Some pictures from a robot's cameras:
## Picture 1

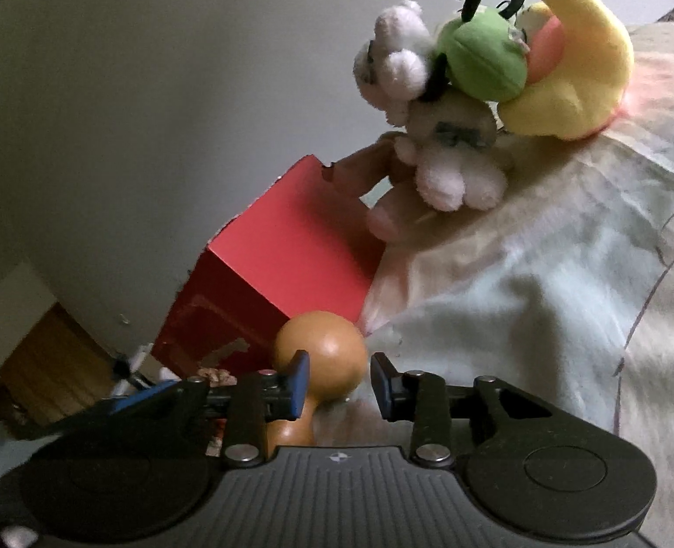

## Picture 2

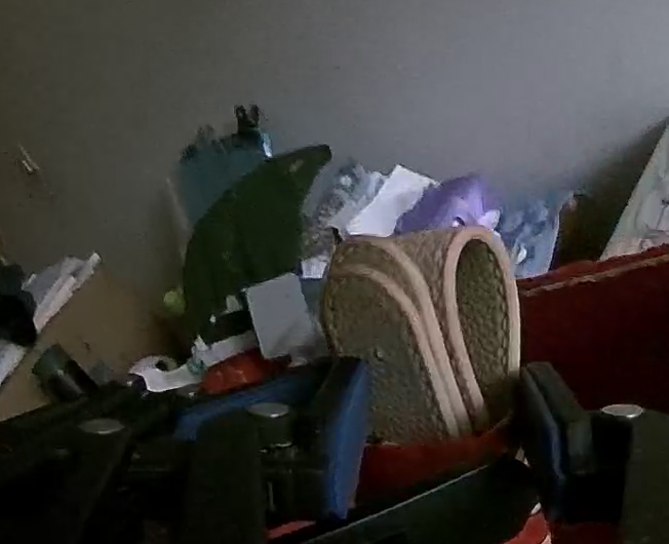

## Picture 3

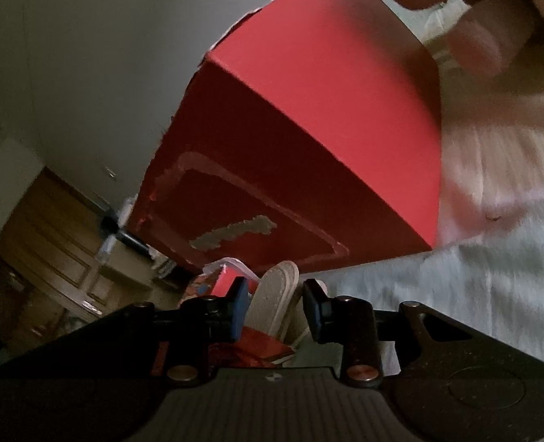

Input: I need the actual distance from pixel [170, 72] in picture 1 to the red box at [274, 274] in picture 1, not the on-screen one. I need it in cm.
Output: roughly 86.2 cm
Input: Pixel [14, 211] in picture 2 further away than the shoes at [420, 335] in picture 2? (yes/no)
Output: Yes.
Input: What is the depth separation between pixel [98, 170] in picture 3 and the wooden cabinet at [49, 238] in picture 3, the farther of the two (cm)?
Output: My estimate is 36.3 cm.
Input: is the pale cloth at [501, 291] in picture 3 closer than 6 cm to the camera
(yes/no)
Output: No.
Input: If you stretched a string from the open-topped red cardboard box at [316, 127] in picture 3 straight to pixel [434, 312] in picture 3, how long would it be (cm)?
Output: That's roughly 7.6 cm.
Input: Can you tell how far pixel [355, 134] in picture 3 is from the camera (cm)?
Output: I'd say 12.2 cm.
